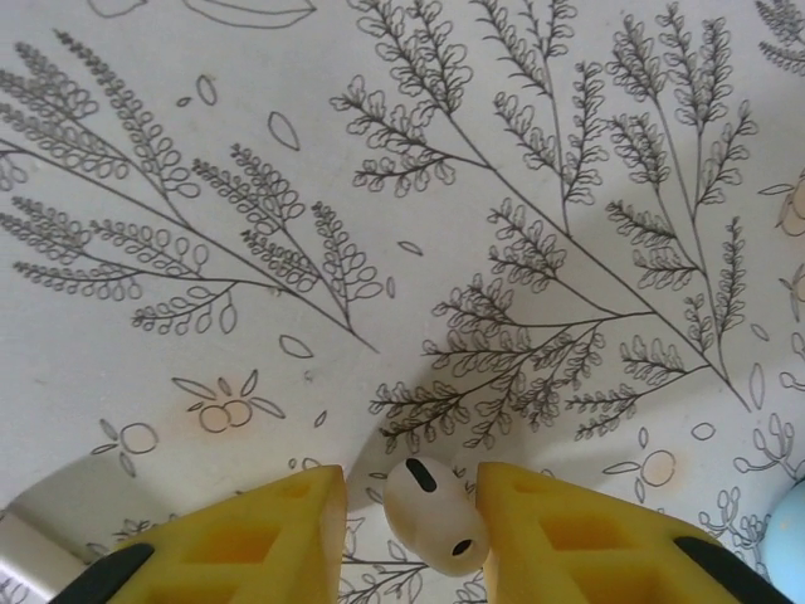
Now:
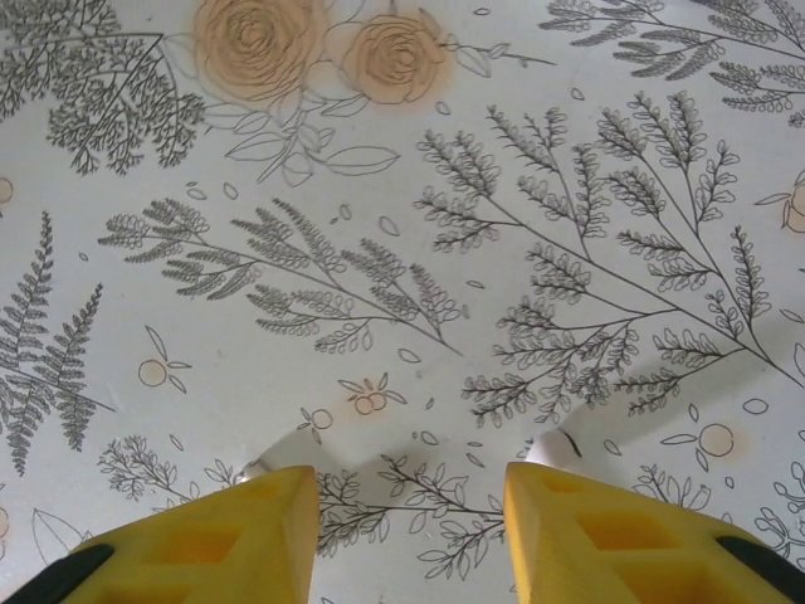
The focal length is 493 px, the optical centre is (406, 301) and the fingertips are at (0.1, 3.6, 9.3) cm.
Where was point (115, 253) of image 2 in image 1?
out of view
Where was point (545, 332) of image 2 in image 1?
[495, 328]
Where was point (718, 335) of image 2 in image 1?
[687, 348]
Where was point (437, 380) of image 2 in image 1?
[335, 386]
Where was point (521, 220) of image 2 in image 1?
[490, 161]
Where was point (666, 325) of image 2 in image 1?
[637, 331]
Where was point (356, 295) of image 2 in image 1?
[215, 240]
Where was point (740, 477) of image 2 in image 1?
[671, 508]
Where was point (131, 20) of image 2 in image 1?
out of view
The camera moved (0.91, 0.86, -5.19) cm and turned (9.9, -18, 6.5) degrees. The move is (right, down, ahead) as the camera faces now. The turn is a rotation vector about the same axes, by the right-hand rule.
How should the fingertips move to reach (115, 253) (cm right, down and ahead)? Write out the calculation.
In image 1: out of view, so can't triangulate
Depth by eye ≈ 14.5 cm
Right of the camera = (x − centre x) × depth / focal length = (115 − 406) × 14.5 / 493 = -8.6 cm
Down from the camera = (y − centre y) × depth / focal length = (253 − 301) × 14.5 / 493 = -1.4 cm
Offset = (right, down, depth) − fingertips = (-8.6, -1.4, 14.5) − (0.1, 3.6, 9.3) = (-8.7, -5.0, 5.2) cm
Would closing now pinch that exact spot? no
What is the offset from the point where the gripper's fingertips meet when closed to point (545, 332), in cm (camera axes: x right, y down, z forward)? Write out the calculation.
In image 1: (495, 328)
Lens distortion: small
Without the rotation = (495, 328) rotated by (-9.9, 18, -6.5) degrees = (684, 403)
Disparity in x = 684 − 545 = 139 px
Pixels from centre = 684 − 406 = 278 px
Depth = (focal length × move right − pixels from centre × move ahead) / disparity = (493 × 0.91 − 278 × (-5.19)) / 139 = (448.63 − (-1442.82)) / 139 = 1891.45 / 139 = 13.6 cm
Right of the camera = (x − centre x) × depth / focal length = (545 − 406) × 13.6 / 493 = 3.8 cm
Down from the camera = (y − centre y) × depth / focal length = (332 − 301) × 13.6 / 493 = 0.9 cm
Offset = (right, down, depth) − fingertips = (3.8, 0.9, 13.6) − (0.1, 3.6, 9.3) = (3.7, -2.7, 4.3) cm
Would closing now pinch that exact spot? no
